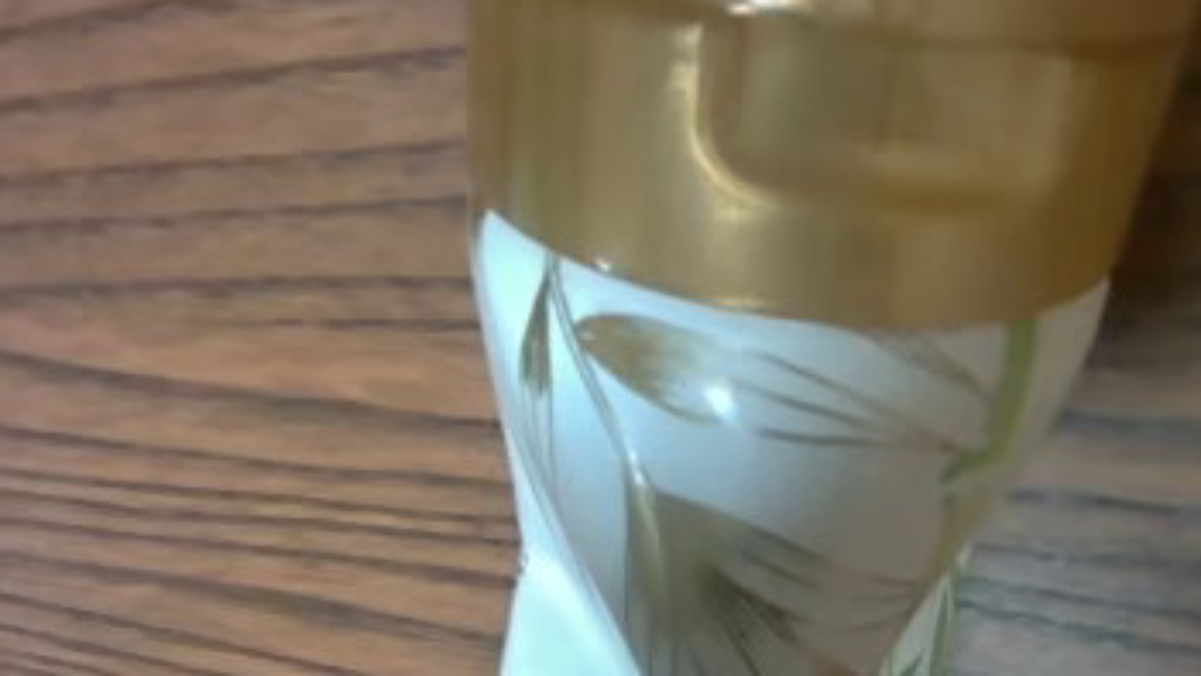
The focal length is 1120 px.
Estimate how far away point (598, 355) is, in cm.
11.0
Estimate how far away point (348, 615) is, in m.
0.152
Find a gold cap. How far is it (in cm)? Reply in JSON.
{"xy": [835, 25], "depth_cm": 9.5}
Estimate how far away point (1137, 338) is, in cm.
10.9
